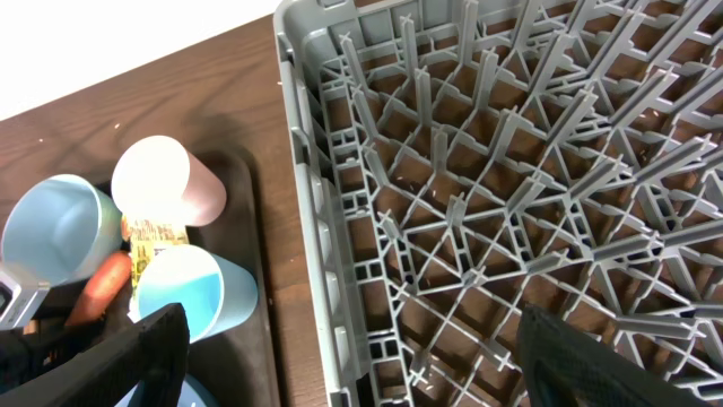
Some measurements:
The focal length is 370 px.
Of pixel [196, 54] and the grey rack at [475, 170], the more distant from the viewpoint is pixel [196, 54].
In this image, the depth of pixel [83, 331] is roughly 35.3 cm.
Pixel [24, 167] lies at roughly 46.7 cm from the camera.
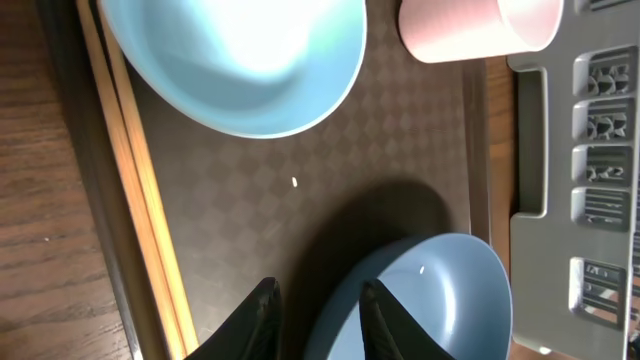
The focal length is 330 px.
Of the large blue dish at [420, 300] and the pink cup at [480, 28], the more distant from the viewpoint is the large blue dish.
In this image, the depth of the small light-blue bowl at [235, 59] is roughly 18.5 cm.
Pixel [325, 249] lies at roughly 22.9 cm from the camera.
